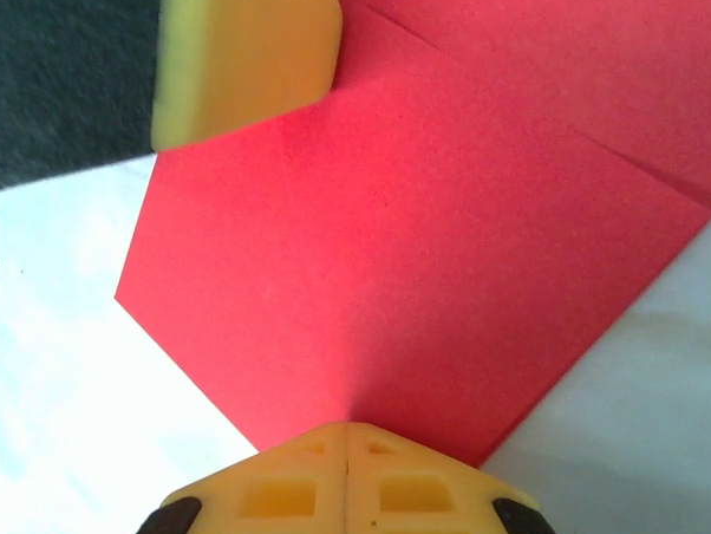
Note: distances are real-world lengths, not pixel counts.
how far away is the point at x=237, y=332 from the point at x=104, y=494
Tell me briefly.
Just about 0.092 metres.
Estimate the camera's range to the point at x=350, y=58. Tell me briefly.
0.081 metres or so.
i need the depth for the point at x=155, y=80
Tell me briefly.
Somewhere near 0.045 metres.
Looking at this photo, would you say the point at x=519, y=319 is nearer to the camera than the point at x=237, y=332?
yes
